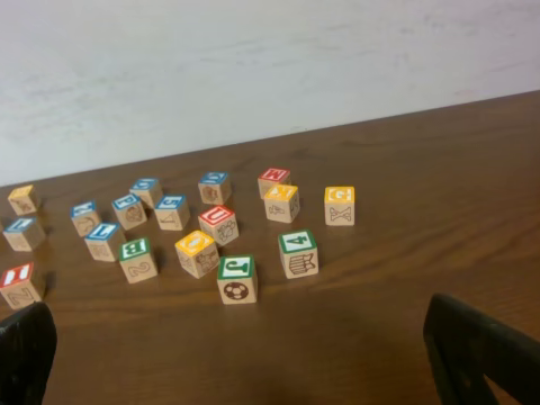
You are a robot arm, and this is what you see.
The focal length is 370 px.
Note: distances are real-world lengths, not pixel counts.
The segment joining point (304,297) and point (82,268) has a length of 24.7 cm.
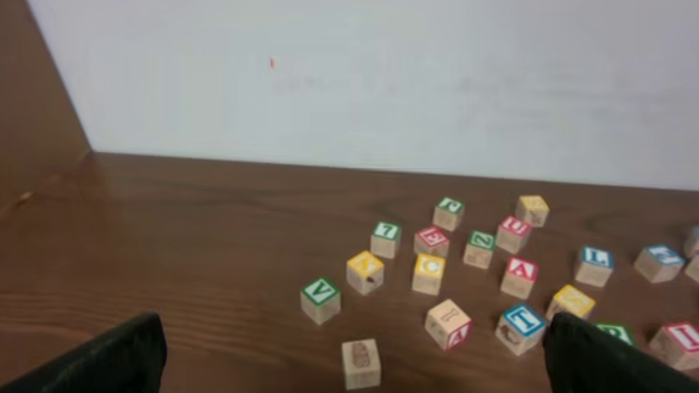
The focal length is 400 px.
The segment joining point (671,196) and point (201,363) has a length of 68.0 cm.
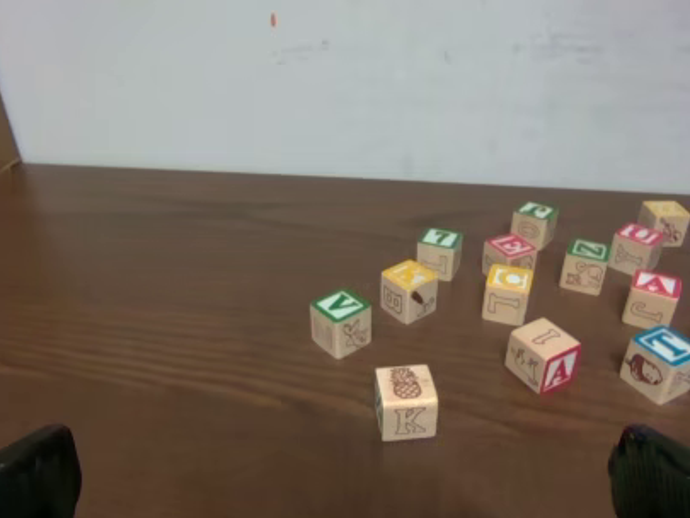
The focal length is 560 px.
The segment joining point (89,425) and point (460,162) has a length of 44.6 cm.
